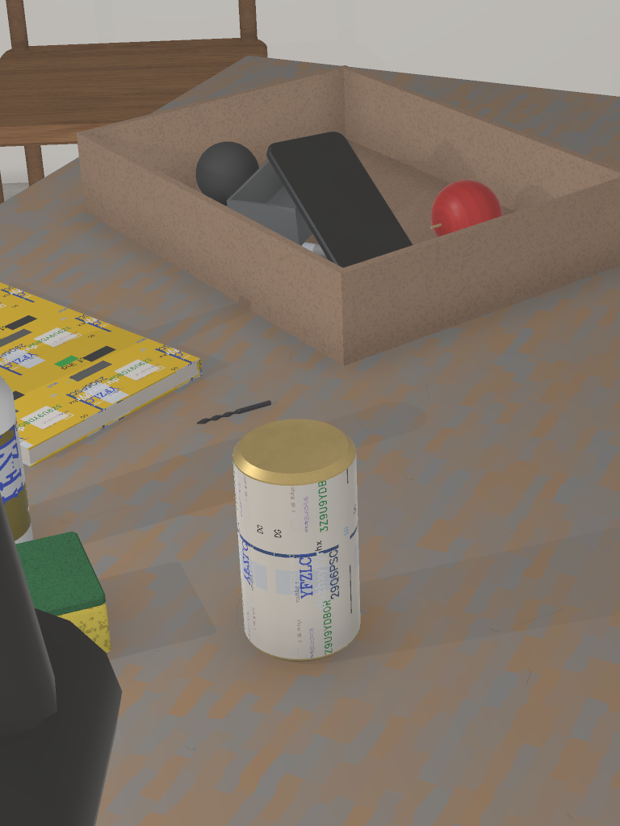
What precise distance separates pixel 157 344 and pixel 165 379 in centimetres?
5.0

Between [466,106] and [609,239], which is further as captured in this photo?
[466,106]

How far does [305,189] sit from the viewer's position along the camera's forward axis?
1348 millimetres

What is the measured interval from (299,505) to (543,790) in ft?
0.620

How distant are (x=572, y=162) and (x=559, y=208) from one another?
0.347ft

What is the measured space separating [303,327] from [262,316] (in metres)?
0.057

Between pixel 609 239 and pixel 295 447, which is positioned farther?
pixel 609 239

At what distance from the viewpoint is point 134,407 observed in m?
1.170

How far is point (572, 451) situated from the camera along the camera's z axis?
3.604ft

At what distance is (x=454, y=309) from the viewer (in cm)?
126.5

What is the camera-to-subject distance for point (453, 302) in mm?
1261

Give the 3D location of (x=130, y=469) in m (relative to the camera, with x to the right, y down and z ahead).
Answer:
(-0.120, 0.038, 1.099)

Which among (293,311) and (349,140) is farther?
(349,140)

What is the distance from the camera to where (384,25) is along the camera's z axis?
10.887ft

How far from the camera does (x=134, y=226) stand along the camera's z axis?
4.703 ft

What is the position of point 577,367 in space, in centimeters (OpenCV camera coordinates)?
(19.6, -3.3, 120.4)

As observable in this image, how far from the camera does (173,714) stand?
0.874m
